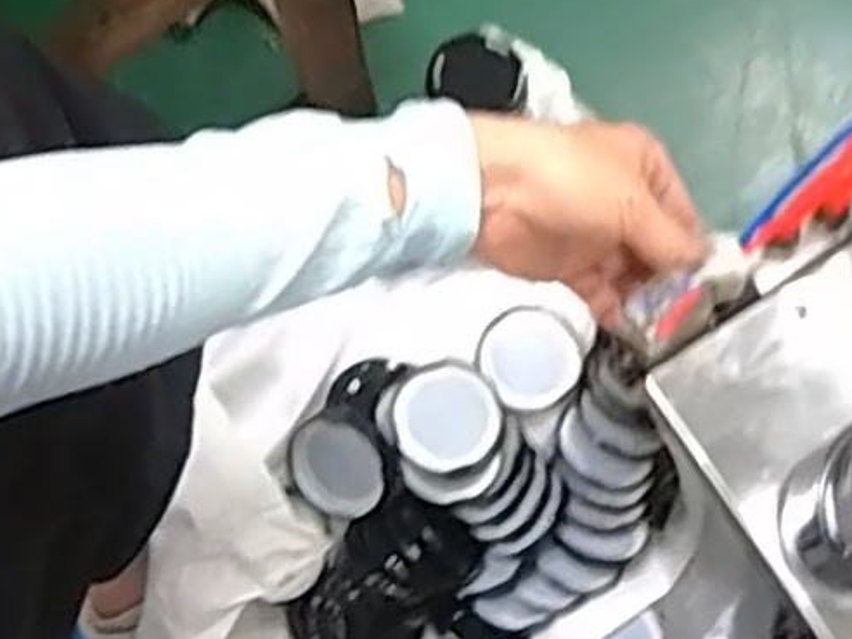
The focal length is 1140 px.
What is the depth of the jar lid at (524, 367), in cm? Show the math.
Edges: (475, 358), (584, 358)
Real size ≈ 6.7 cm
Size in pixels = 584 − 475 = 109 px
Distance from the camera = focal length × real size / size in pixels = 1140 × 6.7 / 109 = 70.1 cm
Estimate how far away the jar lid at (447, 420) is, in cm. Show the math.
Edges: (390, 420), (505, 420)
Real size ≈ 6.8 cm
Size in pixels = 505 − 390 = 115 px
Distance from the camera = focal length × real size / size in pixels = 1140 × 6.8 / 115 = 67.4 cm
